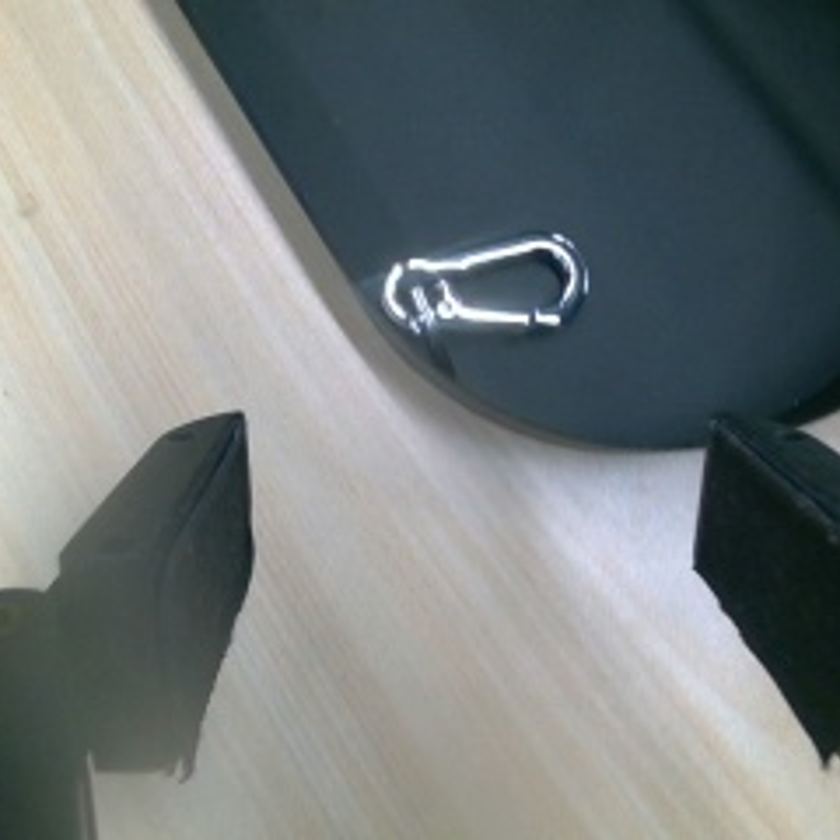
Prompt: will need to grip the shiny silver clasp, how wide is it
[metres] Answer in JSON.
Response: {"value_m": 0.020}

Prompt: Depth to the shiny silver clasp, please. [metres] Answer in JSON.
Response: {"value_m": 0.183}

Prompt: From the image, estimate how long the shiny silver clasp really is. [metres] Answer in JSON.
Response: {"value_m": 0.049}

